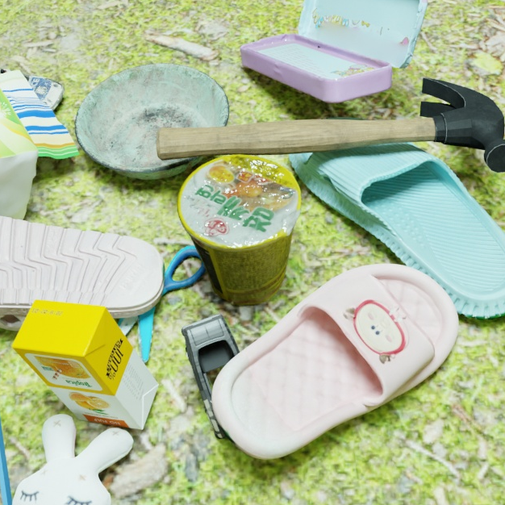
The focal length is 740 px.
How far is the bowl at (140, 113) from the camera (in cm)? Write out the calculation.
Edges: (75, 121), (227, 121)
Actual size ≈ 15.8 cm
Apparent size = 227 − 75 = 152 px
Depth = focal length × actual size ÷ apparent size = 740 × 15.8 ÷ 152 = 76.9 cm
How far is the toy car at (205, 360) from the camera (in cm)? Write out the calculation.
Edges: (190, 324), (227, 437)
Actual size ≈ 9.3 cm
Apparent size = √((227 − 190)² + (437 − 324)²) = 119 px
Depth = focal length × actual size ÷ apparent size = 740 × 9.3 ÷ 119 = 57.8 cm
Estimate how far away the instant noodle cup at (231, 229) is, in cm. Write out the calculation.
Edges: (238, 154), (239, 305)
Actual size ≈ 12.7 cm
Apparent size = √((239 − 238)² + (305 − 154)²) = 151 px
Depth = focal length × actual size ÷ apparent size = 740 × 12.7 ÷ 151 = 62.2 cm
